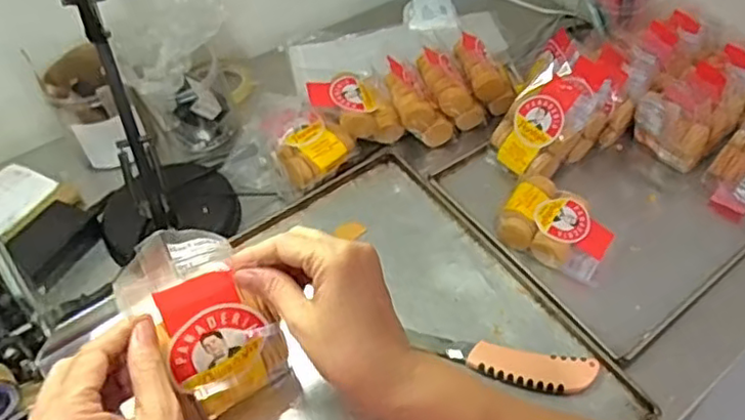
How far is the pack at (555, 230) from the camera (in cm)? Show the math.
Endpoints: (506, 200), (605, 255)
Actual size ≈ 12.8 cm
Size in pixels = sqrt((605 - 506)^2 + (255 - 200)^2) = 113 px
Focal length ≈ 640 px
Distance from the camera = focal length * actual size / size in pixels = 640 * 12.8 / 113 = 72.5 cm
